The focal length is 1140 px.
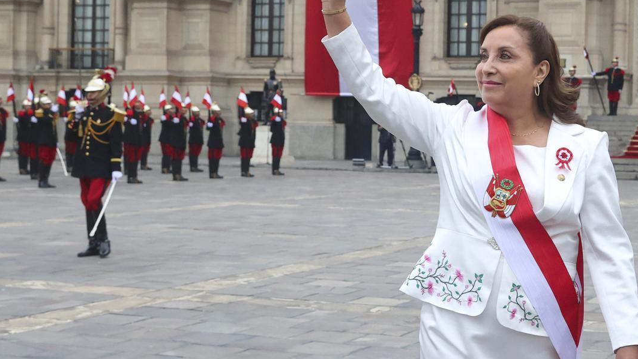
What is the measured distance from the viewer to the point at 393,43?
110 feet

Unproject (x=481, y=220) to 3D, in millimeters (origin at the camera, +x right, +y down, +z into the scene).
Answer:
(479, 121, 3354)

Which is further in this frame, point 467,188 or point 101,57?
point 101,57

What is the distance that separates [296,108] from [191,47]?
4.06 m

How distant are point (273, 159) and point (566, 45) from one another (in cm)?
991

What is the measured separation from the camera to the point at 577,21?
32367mm

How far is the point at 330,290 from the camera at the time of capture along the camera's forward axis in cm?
940

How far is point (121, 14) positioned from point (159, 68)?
2749mm

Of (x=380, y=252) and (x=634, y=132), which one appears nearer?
(x=380, y=252)

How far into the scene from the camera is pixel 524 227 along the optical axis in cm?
328

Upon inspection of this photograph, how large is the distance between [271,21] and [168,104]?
1035 centimetres

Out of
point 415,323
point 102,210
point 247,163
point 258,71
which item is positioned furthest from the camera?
point 258,71

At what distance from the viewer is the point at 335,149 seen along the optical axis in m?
36.4

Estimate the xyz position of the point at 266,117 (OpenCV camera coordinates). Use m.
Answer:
(-1.51, -1.80, 33.03)

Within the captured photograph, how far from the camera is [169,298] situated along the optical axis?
8.99m

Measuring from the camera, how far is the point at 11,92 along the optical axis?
31342mm

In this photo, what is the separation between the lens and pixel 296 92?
36.9 meters

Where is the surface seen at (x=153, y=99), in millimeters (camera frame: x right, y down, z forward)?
(-5346, -2567, 36844)

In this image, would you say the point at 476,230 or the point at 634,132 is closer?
the point at 476,230

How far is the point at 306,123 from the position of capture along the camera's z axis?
120 ft

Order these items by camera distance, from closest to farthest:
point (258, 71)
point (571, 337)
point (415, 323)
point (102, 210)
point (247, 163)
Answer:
point (571, 337), point (415, 323), point (102, 210), point (247, 163), point (258, 71)

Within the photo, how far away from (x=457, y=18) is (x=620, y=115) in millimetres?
6644

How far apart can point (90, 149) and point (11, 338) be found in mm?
4853
